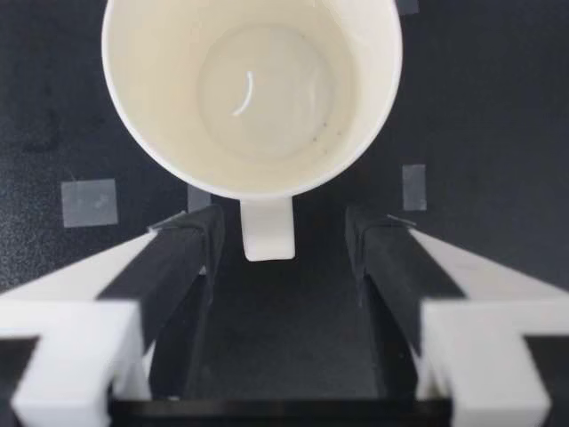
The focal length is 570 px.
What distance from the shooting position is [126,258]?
8.7 centimetres

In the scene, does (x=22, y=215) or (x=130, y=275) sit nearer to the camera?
(x=130, y=275)

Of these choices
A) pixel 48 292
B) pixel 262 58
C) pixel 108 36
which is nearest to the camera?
pixel 48 292

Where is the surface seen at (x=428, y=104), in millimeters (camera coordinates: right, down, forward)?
(60, -48, 232)

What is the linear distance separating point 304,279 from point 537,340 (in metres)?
0.178

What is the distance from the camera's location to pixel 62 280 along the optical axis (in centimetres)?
7.7

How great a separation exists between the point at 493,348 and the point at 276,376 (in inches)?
7.48

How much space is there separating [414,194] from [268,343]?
8.8cm

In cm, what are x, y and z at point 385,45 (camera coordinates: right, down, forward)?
(2.8, -4.7, 15.2)

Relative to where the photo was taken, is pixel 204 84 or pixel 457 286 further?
pixel 204 84

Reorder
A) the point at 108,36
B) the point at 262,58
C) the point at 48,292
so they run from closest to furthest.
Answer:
1. the point at 48,292
2. the point at 108,36
3. the point at 262,58

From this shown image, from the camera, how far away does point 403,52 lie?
0.231m

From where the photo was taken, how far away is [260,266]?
23.8 centimetres

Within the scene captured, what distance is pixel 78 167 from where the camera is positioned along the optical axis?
0.234 m

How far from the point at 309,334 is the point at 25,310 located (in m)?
0.181

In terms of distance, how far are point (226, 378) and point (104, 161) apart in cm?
10.5

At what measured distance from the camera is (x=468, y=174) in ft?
0.767

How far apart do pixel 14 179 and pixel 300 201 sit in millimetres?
119

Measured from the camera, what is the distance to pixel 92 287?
0.074 metres

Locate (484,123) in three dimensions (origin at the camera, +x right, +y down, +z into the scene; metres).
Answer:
(0.083, -0.040, 0.232)

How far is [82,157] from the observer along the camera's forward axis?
23.4 cm

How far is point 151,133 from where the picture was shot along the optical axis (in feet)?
0.519

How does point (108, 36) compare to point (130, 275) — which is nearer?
point (130, 275)
